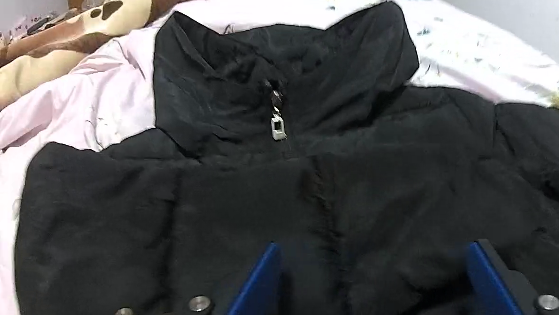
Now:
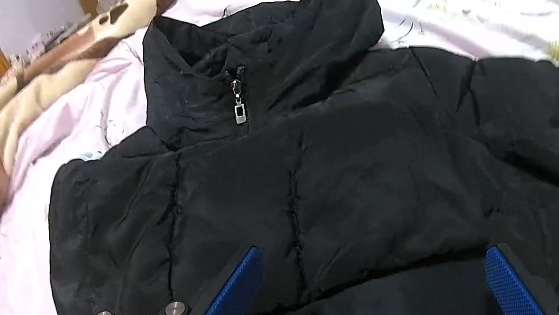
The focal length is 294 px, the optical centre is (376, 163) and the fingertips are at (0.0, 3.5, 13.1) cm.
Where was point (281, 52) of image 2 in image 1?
[322, 74]
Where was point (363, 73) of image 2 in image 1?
[403, 106]
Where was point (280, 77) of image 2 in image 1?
[321, 98]
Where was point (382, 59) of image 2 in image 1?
[417, 94]
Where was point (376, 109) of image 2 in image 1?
[423, 139]
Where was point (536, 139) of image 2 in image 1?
out of view
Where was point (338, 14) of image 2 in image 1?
[384, 46]
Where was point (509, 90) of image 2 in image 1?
[532, 130]
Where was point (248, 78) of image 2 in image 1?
[290, 92]
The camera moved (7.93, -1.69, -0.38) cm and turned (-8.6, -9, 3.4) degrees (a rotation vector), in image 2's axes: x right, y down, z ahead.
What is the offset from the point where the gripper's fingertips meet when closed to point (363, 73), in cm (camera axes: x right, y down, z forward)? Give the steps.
Same point in image 1: (403, 106)
Lens distortion: small
With the camera's turn undone = (403, 106) rotated by (8.6, 9, -3.4) degrees = (448, 53)
Parallax in x = 448 - 363 = 85 px
Pixels from centre = 448 - 376 = 72 px
Depth = (focal length * move right - pixels from centre * move ahead) / parallax = (294 * 7.93 - 72 * (-0.38)) / 85 = (2331.42 - (-27.36)) / 85 = 2358.78 / 85 = 27.8 cm
Right of the camera ≈ -1.2 cm
Down from the camera ≈ -8.8 cm
Offset = (right, down, depth) - fingertips = (-1.2, -8.8, 27.8) - (0.0, 3.5, 13.1) = (-1.2, -12.3, 14.7) cm
If I closed now, would that point be between the fingertips? no
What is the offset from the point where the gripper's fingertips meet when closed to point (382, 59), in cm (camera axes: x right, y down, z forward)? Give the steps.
Same point in image 1: (417, 94)
Lens distortion: small
With the camera's turn undone = (417, 94) rotated by (8.6, 9, -3.4) degrees = (463, 38)
Parallax in x = 463 - 382 = 81 px
Pixels from centre = 463 - 376 = 87 px
Depth = (focal length * move right - pixels from centre * move ahead) / parallax = (294 * 7.93 - 87 * (-0.38)) / 81 = (2331.42 - (-33.06)) / 81 = 2364.48 / 81 = 29.2 cm
Right of the camera ≈ 0.7 cm
Down from the camera ≈ -10.8 cm
Offset = (right, down, depth) - fingertips = (0.7, -10.8, 29.2) - (0.0, 3.5, 13.1) = (0.7, -14.3, 16.1) cm
If I closed now, would that point be between the fingertips? no
